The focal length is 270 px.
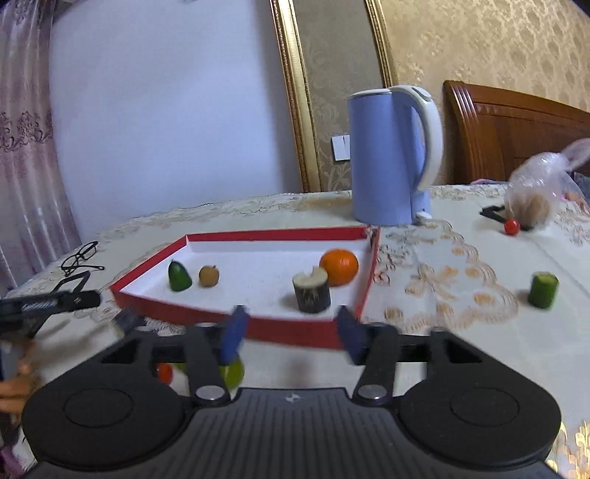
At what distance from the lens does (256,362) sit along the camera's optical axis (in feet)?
0.70

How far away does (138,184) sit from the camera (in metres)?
1.07

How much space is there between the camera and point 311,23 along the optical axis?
76.3 centimetres

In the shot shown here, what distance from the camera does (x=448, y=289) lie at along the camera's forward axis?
253 mm

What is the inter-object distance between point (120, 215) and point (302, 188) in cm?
87.0

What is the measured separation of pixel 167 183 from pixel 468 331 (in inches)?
45.90

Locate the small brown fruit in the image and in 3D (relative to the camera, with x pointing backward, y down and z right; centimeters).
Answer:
[209, 275], at (-33.4, 3.7, -10.3)

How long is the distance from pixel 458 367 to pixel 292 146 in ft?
3.45

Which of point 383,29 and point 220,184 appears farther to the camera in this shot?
point 220,184

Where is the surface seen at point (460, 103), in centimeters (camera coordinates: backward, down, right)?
(-81.5, -55.2, 65.2)

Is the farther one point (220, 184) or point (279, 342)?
point (220, 184)

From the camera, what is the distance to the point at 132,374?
57 mm

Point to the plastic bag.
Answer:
(538,191)

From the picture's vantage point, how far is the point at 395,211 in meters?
0.43

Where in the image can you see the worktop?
(461, 331)

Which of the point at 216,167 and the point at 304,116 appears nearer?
the point at 304,116

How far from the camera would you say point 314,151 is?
3.056 ft

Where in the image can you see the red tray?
(236, 234)

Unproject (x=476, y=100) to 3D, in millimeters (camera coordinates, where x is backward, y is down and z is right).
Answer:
(-810, -585, 740)

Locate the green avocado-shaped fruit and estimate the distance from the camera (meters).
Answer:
(180, 276), 0.337 meters

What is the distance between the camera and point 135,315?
0.26m

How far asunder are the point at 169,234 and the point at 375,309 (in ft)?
1.70

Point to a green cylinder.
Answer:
[543, 290]
